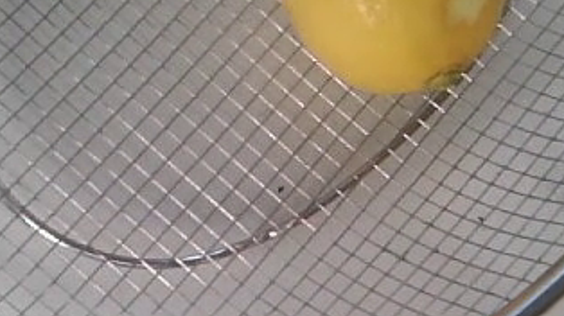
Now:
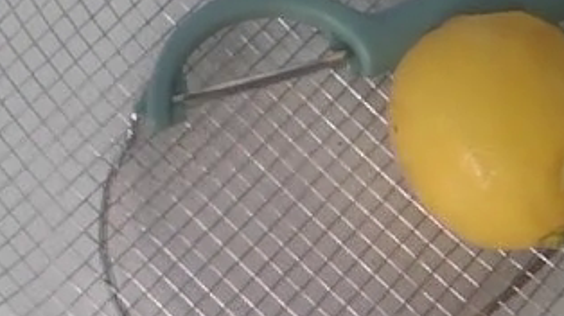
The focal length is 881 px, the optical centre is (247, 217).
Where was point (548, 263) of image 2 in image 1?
[439, 109]
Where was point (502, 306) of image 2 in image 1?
[391, 154]
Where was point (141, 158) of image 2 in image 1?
[1, 3]
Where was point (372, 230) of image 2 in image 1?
[258, 79]
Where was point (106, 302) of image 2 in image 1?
out of view
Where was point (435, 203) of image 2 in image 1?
[320, 45]
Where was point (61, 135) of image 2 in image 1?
out of view
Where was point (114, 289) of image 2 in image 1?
out of view
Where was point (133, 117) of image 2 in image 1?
out of view
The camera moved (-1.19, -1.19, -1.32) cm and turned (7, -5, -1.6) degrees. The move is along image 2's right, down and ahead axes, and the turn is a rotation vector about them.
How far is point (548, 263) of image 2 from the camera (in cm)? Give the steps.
Match in image 1: (439, 109)
Lens distortion: small
With the camera's turn undone = (439, 109) rotated by (-7, 5, 1.6) degrees = (521, 223)
Disparity in y = 223 - 263 = -40 px
Pixels from centre = 223 - 217 = 6 px
Depth = (focal length × move down - pixels from centre × move ahead) / disparity = (881 × (-1.19) - 6 × (-1.32)) / (-40) = (-1048.39 - (-7.92)) / (-40) = -1040.47 / (-40) = 26.0 cm
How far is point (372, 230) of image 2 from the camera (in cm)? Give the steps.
Match in image 1: (258, 79)
Lens distortion: small
With the camera's turn undone = (258, 79) rotated by (-7, 5, 1.6) degrees = (337, 189)
Disparity in y = 189 - 230 = -41 px
Pixels from centre = 189 - 217 = -28 px
Depth = (focal length × move down - pixels from centre × move ahead) / disparity = (881 × (-1.19) - (-28) × (-1.32)) / (-41) = (-1048.39 - 36.96) / (-41) = -1085.35 / (-41) = 26.5 cm
